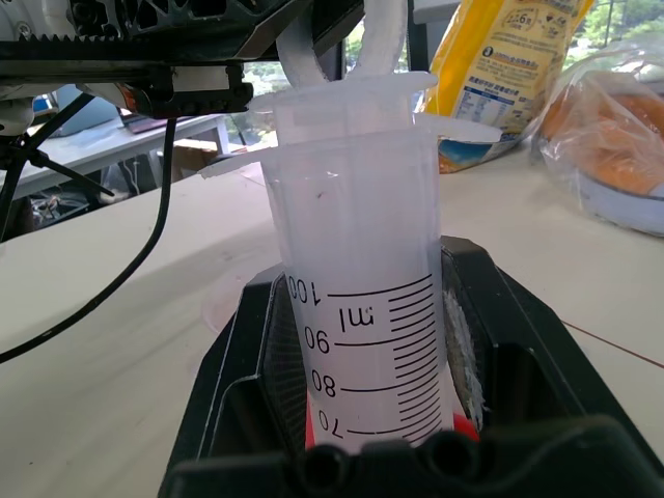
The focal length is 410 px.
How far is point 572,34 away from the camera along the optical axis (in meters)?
0.424

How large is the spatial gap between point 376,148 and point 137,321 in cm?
27.8

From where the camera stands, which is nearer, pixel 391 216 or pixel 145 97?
pixel 391 216

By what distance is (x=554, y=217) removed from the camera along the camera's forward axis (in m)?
0.356

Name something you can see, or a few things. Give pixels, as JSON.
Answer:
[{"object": "clear barrel", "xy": [363, 312]}]

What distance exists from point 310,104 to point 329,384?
56 mm

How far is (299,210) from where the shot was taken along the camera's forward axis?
7.7 centimetres

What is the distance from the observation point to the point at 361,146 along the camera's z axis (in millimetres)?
72

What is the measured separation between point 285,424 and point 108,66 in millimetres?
92

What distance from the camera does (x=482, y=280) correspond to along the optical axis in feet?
0.234

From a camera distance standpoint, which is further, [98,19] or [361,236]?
[98,19]

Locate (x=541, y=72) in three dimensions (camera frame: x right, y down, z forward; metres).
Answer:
(0.230, -0.190, 0.433)

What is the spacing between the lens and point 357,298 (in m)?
0.078

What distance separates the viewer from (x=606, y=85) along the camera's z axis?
34.5cm

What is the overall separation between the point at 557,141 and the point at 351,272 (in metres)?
0.383

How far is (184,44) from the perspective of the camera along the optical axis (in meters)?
0.098

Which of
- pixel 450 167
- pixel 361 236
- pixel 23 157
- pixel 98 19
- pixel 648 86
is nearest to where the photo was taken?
pixel 361 236

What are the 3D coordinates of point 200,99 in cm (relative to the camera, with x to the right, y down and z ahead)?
(-3.5, -4.2, 11.3)
